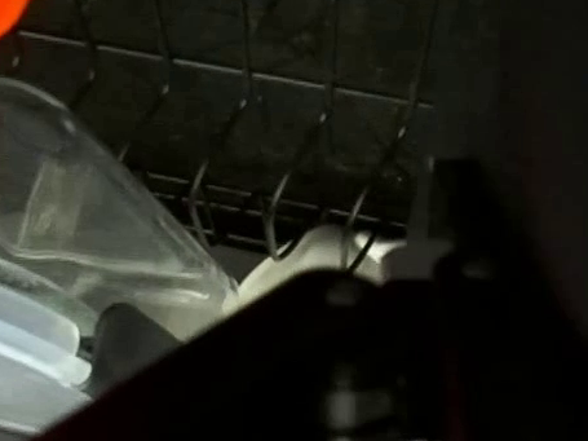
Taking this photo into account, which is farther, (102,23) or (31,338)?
(102,23)

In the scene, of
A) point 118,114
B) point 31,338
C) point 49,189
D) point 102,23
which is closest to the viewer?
point 31,338

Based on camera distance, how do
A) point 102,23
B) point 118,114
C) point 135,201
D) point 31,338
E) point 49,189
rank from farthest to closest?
point 118,114
point 102,23
point 135,201
point 49,189
point 31,338

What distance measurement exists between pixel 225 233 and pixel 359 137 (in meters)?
0.093

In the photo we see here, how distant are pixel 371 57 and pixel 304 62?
2.3 centimetres

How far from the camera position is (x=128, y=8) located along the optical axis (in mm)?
311

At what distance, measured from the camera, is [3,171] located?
0.243 metres

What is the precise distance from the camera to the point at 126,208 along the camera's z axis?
28.0cm

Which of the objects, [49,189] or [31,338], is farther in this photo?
[49,189]

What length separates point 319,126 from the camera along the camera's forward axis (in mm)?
340

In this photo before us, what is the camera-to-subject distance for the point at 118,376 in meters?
0.254

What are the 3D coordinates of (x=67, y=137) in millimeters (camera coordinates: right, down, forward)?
(-62, -23, 259)

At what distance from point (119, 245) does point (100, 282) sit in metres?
0.018

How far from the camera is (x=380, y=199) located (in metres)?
0.378

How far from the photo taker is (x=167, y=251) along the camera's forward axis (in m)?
0.304

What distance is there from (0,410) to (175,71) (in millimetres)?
136

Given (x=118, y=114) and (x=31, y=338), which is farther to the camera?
(x=118, y=114)

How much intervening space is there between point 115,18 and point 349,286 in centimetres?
22.2

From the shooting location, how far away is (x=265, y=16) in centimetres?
30.5

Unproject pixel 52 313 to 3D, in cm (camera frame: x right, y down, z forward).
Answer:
(-5.8, 2.2, 23.2)

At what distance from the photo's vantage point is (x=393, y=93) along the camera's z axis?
32.1cm

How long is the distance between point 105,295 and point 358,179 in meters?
0.141

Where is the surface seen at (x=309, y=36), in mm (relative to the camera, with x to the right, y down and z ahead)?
(5, -60, 307)
